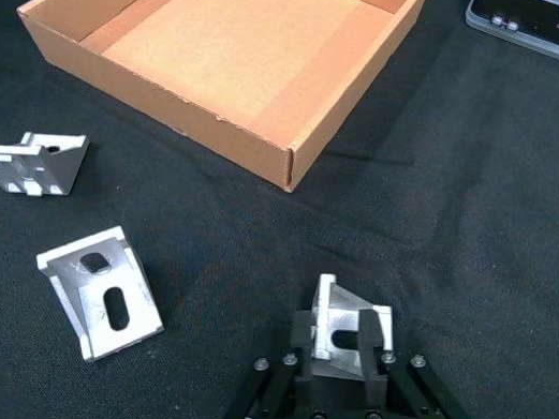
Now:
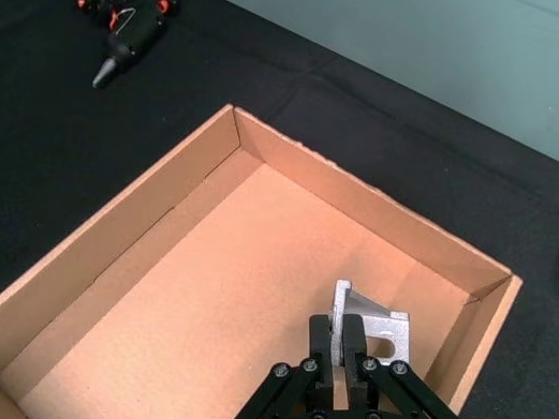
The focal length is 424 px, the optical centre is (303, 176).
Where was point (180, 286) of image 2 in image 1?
[189, 13]
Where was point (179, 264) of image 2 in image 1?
[186, 2]
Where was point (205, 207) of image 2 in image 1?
out of view
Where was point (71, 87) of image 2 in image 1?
out of view
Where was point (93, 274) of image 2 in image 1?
[120, 4]
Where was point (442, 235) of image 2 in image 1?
out of view
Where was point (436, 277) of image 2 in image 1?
[375, 8]
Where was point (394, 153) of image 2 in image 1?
out of view
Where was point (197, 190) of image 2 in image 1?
out of view
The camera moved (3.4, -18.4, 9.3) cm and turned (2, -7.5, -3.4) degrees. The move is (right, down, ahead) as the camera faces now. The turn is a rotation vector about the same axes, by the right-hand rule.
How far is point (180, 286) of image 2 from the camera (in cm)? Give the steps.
Match in image 1: (189, 13)
Lens distortion: small
With the camera's turn undone = (189, 13) rotated by (-2, 7.5, 3.4) degrees = (257, 29)
Shift in y = 29 - 286 = -257 px
Pixels from centre = 29 - 176 = -147 px
Depth = (focal length * move down - pixels from centre * move ahead) / shift = (424 * (-18.4) - (-147) * 9.3) / (-257) = (-7801.6 - (-1367.1)) / (-257) = -6434.5 / (-257) = 25.0 cm
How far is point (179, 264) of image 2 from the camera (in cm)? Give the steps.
Match in image 1: (186, 2)
Lens distortion: small
With the camera's turn undone = (186, 2) rotated by (-2, 7.5, 3.4) degrees = (255, 18)
Shift in y = 18 - 264 = -246 px
Pixels from centre = 18 - 176 = -158 px
Depth = (focal length * move down - pixels from centre * move ahead) / shift = (424 * (-18.4) - (-158) * 9.3) / (-246) = (-7801.6 - (-1469.4)) / (-246) = -6332.2 / (-246) = 25.7 cm
